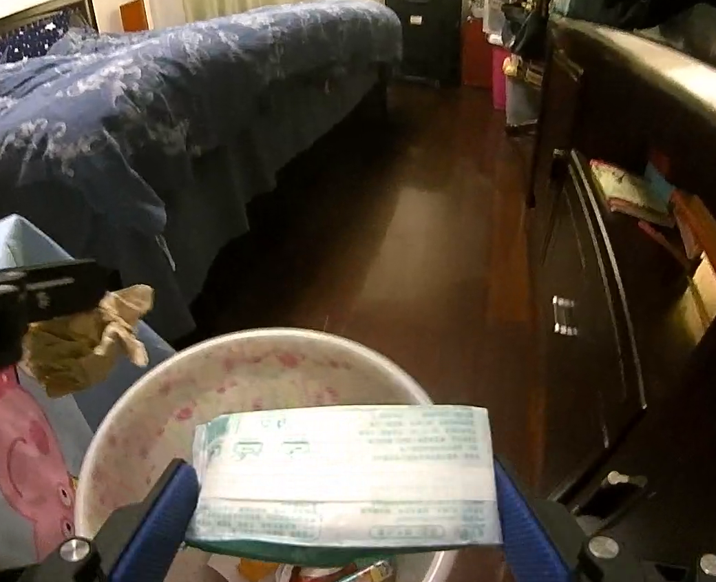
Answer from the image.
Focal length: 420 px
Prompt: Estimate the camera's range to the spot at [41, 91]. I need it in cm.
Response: 56.9

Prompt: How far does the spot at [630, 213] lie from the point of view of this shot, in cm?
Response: 53.1

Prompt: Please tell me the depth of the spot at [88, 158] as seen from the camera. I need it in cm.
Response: 43.5

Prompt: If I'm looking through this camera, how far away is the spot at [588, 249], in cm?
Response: 53.0

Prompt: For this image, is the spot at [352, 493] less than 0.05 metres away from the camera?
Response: no

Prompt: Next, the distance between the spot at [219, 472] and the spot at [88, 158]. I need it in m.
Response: 0.499

